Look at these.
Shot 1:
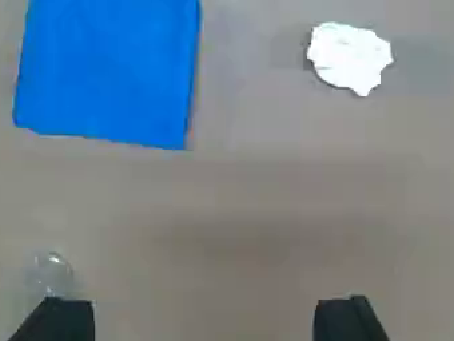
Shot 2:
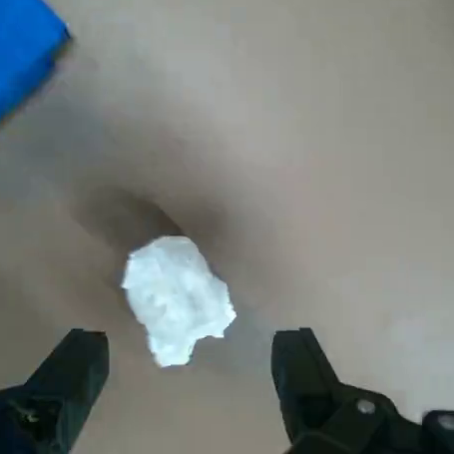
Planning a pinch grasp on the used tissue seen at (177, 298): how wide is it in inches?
2.5

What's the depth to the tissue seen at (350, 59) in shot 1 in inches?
21.6

